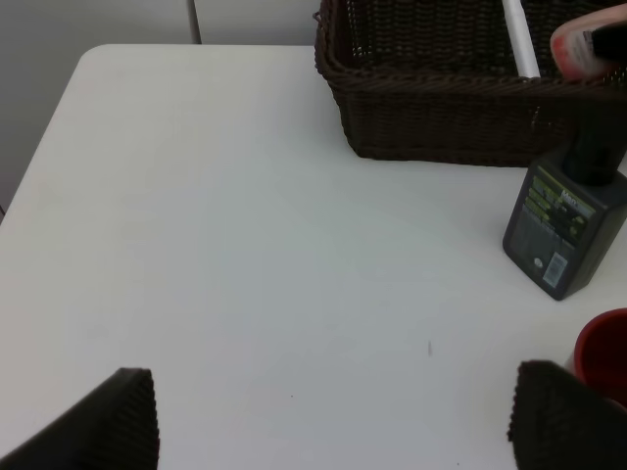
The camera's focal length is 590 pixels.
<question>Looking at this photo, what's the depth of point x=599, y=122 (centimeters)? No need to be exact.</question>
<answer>36 centimeters</answer>
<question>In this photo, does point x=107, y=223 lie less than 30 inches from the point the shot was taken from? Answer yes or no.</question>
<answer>Yes</answer>
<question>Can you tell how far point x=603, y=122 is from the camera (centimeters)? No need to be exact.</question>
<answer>36 centimeters</answer>
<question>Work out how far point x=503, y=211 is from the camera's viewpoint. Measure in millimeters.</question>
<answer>519 millimeters</answer>
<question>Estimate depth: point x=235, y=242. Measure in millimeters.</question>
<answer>488 millimeters</answer>
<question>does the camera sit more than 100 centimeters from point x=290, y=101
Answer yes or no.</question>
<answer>No</answer>
